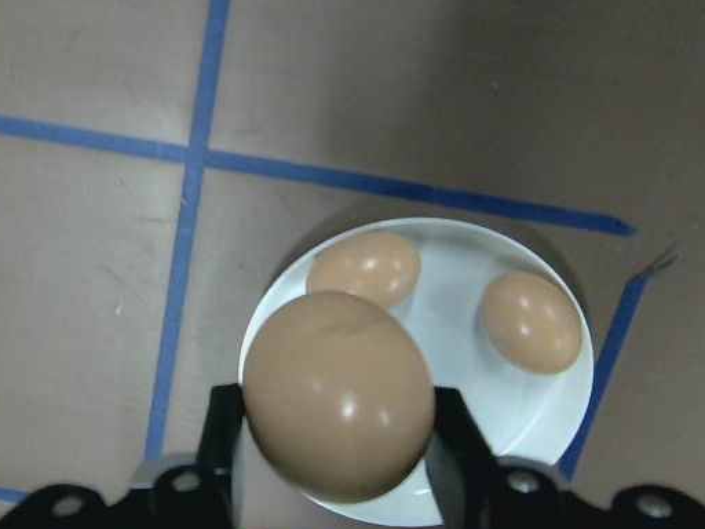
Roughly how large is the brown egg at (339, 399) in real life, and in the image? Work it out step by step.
Physical size ~ 4.4 cm
Opposite edges: (305, 296), (371, 496)
Apparent size = sqrt((371 - 305)**2 + (496 - 296)**2) = 211 px
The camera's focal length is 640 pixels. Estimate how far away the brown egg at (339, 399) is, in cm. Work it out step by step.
Distance from the camera = focal length * physical size / apparent size = 640 * 4.4 / 211 = 13.3 cm
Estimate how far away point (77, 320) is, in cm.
35.9
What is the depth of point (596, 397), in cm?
35.2
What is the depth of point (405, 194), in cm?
32.8
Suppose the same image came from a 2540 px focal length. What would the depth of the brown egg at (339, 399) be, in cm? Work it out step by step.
Distance from the camera = focal length * physical size / apparent size = 2540 * 4.4 / 211 = 53.0 cm
